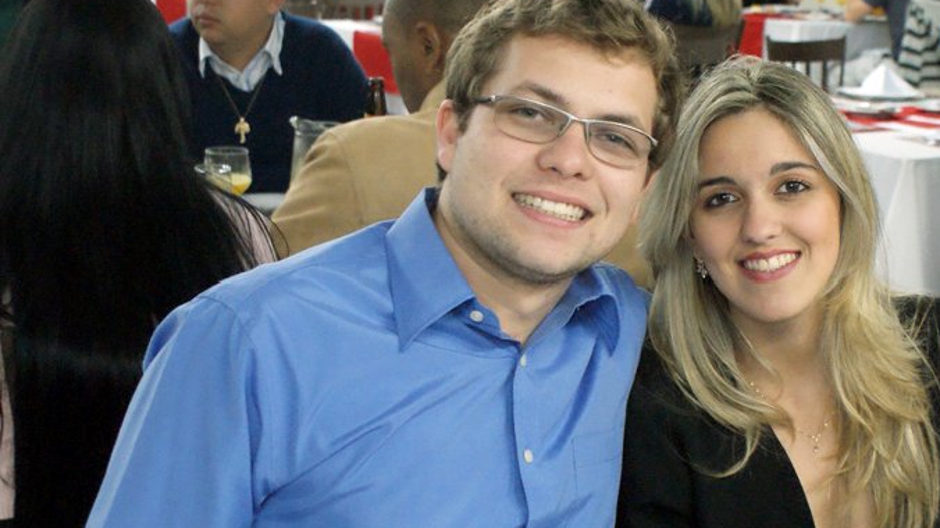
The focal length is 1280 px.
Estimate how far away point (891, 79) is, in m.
4.19
